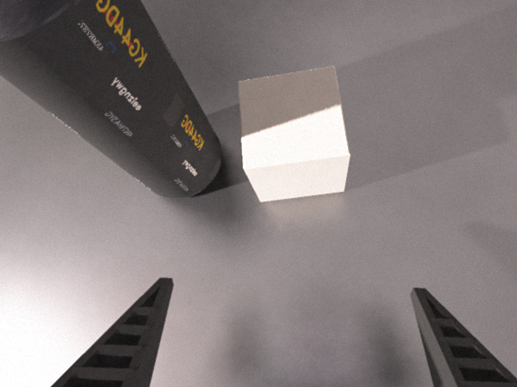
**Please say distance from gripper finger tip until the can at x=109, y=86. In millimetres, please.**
93 millimetres

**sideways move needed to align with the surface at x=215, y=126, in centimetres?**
left by 4.7 centimetres

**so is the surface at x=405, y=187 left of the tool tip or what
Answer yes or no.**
no

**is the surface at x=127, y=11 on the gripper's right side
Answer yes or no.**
no

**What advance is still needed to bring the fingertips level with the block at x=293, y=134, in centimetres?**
6.8 centimetres

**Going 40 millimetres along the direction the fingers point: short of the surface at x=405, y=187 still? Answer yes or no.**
yes

